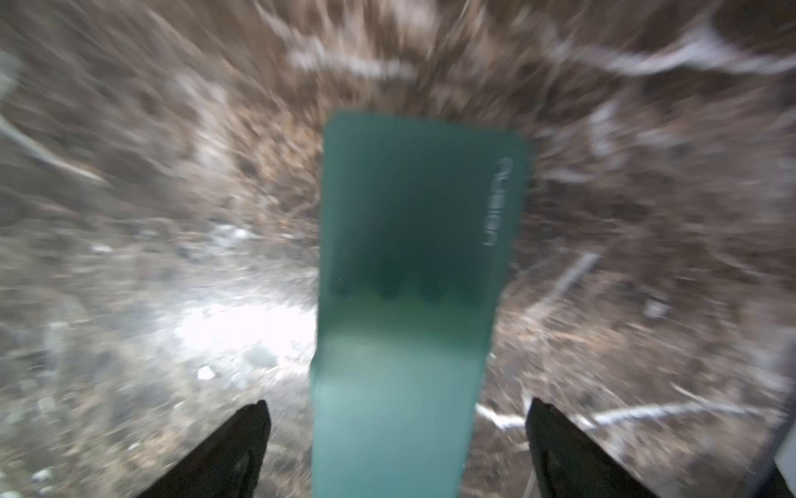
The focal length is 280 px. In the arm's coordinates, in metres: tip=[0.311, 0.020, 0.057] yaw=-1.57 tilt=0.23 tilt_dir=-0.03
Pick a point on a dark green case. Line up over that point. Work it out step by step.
Dark green case: pixel (424, 184)
Going straight down, the gripper lands at: (395, 375)
Gap right in the image ~ 0.010 m
Gap up in the image ~ 0.072 m
Image right, in the arm's axes = (cos(yaw), sin(yaw)) = (cos(-1.57), sin(-1.57)) = (0.001, -1.000)
Image up, in the arm's axes = (-sin(yaw), cos(yaw)) = (1.000, 0.001)
Move = gap right * image right + gap up * image up = 0.010 * (0.001, -1.000) + 0.072 * (1.000, 0.001) = (0.072, -0.010) m
Target = tip + move = (0.311, 0.020) + (0.072, -0.010) = (0.383, 0.010) m
Length of the move = sqrt(0.072**2 + (-0.010)**2) = 0.073 m
Lined up before the move (within 0.02 m)? 0.073 >= 0.02, so no
